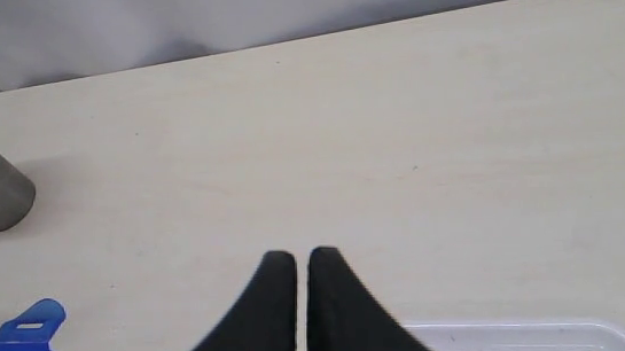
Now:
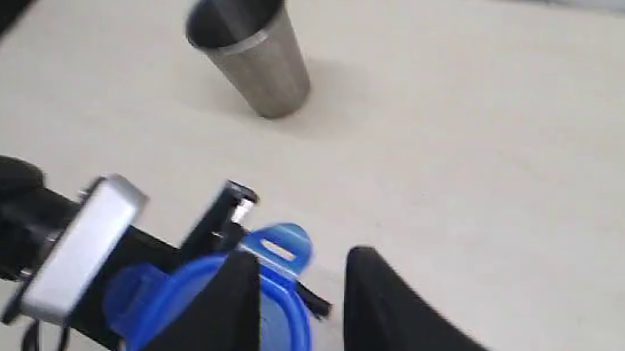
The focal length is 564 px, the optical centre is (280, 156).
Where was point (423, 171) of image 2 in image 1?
[139, 221]
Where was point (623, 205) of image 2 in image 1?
[287, 187]
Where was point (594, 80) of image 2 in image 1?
[250, 100]
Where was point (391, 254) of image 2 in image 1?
[124, 304]
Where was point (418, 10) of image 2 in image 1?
[113, 91]
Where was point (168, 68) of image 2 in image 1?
out of view
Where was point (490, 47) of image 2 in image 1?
[172, 101]
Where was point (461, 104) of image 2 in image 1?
[159, 155]
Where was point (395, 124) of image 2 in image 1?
[109, 191]
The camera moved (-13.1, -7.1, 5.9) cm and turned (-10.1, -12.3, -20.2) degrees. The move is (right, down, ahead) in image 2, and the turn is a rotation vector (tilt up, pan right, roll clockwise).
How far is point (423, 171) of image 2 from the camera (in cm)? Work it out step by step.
In image 1: (139, 221)
Lens distortion: small
Without the rotation = (139, 221) rotated by (10.1, 12.3, 20.2) degrees = (265, 92)
Parallax in x = 265 - 423 = -158 px
Pixels from centre = 265 - 280 = -15 px
Depth = (focal length * move right - pixels from centre * move ahead) / parallax = (564 * (-13.1) - (-15) * 5.9) / (-158) = (-7388.4 - (-88.5)) / (-158) = -7299.9 / (-158) = 46.2 cm
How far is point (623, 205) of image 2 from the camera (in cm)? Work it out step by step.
In image 1: (287, 187)
Lens distortion: small
Without the rotation = (287, 187) rotated by (10.1, 12.3, 20.2) degrees = (415, 111)
Parallax in x = 415 - 623 = -208 px
Pixels from centre = 415 - 280 = 135 px
Depth = (focal length * move right - pixels from centre * move ahead) / parallax = (564 * (-13.1) - 135 * 5.9) / (-208) = (-7388.4 - 796.5) / (-208) = -8184.9 / (-208) = 39.4 cm
